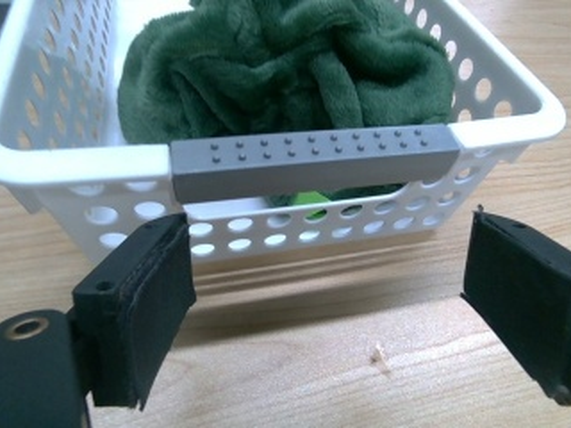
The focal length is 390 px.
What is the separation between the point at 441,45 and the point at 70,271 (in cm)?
18.4

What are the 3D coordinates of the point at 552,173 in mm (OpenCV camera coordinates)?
(153, -23, 219)

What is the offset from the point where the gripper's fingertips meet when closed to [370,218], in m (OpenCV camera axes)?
(0.024, -0.006, 0.044)

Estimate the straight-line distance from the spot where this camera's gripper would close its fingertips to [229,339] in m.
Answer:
0.06

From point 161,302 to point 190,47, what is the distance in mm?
99

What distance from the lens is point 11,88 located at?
109 millimetres

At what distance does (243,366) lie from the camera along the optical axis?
0.461 ft

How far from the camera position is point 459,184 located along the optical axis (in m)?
0.15

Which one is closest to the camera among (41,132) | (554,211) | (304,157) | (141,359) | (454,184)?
(141,359)

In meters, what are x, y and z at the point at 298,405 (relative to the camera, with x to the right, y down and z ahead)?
(0.005, 0.067, 0.134)

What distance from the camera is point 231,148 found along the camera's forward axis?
3.90 inches

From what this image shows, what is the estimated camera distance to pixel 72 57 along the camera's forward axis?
0.17m

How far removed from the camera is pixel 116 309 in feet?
0.21

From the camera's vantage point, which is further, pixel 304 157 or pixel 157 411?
pixel 157 411

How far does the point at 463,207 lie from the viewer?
19.6 cm

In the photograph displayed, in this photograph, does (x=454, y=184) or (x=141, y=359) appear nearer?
(x=141, y=359)

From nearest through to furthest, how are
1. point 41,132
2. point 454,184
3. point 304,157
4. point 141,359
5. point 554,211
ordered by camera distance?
point 141,359, point 304,157, point 41,132, point 454,184, point 554,211

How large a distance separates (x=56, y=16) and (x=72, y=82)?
0.03 meters

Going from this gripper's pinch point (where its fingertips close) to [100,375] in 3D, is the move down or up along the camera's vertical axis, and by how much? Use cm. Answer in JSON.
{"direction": "down", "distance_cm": 2.0}

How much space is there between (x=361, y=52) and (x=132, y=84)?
0.11m

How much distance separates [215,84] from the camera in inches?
5.89

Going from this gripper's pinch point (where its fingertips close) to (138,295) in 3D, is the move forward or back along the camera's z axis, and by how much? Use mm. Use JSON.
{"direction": "back", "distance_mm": 45}

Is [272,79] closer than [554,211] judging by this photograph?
Yes

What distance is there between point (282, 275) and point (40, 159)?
0.10m

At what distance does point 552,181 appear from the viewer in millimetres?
215

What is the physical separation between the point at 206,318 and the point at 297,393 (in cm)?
4.4

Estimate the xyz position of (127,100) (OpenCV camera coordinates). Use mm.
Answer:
(-75, -54, 185)
